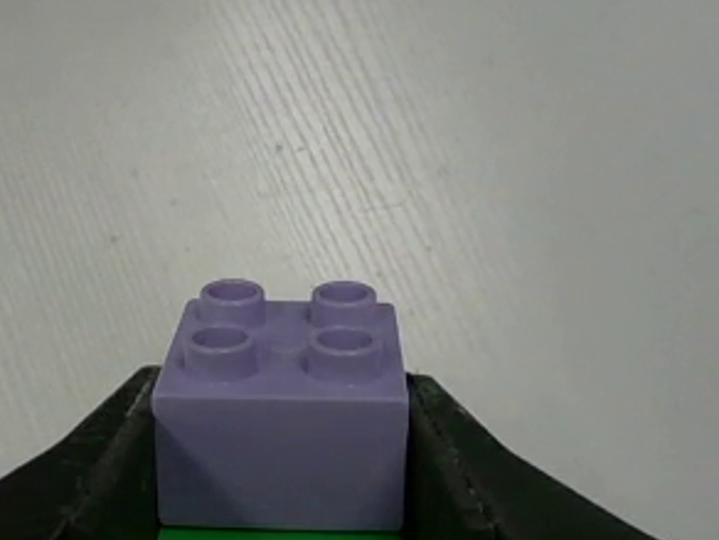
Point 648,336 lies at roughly three hundred fifty-eight millimetres from the camera.
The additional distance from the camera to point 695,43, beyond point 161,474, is two hundred sixty-nine millimetres.
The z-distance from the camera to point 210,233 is three hundred thirty-eight millimetres.
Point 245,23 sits three hundred sixty millimetres from the camera.
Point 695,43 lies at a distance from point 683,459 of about one hundred sixty-two millimetres.
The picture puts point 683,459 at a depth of three hundred forty-nine millimetres.
